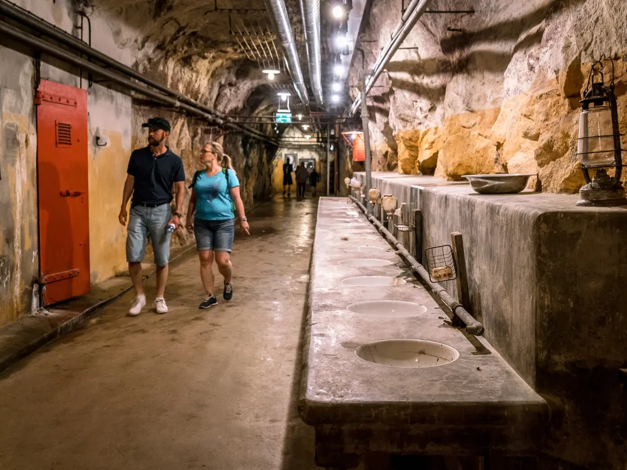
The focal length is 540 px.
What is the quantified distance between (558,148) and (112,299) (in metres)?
5.35

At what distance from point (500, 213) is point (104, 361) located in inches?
136

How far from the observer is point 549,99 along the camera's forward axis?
13.6 ft

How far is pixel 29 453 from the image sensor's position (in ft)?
10.3

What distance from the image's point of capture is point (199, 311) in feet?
20.3

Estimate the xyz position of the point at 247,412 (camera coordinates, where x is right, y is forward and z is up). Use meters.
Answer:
(-0.43, 3.63, -1.18)

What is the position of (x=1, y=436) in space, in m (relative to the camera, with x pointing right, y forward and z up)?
(-1.85, 3.35, -1.20)

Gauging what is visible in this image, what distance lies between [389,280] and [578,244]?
258cm

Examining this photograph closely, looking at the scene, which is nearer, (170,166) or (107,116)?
(170,166)

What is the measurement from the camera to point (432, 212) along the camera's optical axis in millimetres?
5011

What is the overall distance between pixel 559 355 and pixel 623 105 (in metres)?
1.59

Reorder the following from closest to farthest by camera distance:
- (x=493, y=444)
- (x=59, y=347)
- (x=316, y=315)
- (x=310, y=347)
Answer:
(x=493, y=444) → (x=310, y=347) → (x=316, y=315) → (x=59, y=347)

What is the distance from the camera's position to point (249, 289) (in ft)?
23.9

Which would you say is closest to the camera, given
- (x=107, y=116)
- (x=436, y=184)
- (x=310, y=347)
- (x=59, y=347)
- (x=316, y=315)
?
(x=310, y=347)

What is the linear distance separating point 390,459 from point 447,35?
6811 millimetres

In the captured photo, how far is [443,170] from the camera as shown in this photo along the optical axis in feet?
25.9

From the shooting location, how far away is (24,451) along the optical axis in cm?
316

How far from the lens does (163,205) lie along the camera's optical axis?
230 inches

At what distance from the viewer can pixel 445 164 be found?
7438 mm

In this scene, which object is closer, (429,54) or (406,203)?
(406,203)

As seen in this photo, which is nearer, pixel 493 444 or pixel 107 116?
pixel 493 444

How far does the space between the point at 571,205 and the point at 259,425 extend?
2271mm

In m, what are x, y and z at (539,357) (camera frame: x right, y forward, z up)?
(1.04, 2.42, -0.57)
